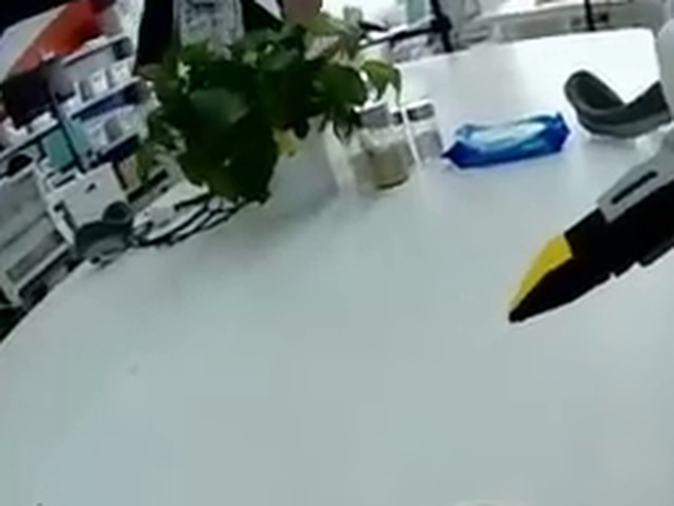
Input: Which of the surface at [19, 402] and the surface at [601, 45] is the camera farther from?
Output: The surface at [601, 45] is deeper.
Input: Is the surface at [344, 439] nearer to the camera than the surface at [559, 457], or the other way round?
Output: The surface at [559, 457] is nearer.
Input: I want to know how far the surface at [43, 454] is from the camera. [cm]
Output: That's 54.2 centimetres.
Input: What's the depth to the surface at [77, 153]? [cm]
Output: Estimated at 375.9 centimetres.
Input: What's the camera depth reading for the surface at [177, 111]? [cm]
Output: It's roughly 72.7 centimetres from the lens.
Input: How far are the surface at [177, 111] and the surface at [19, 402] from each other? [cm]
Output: I'd say 45.6 centimetres.
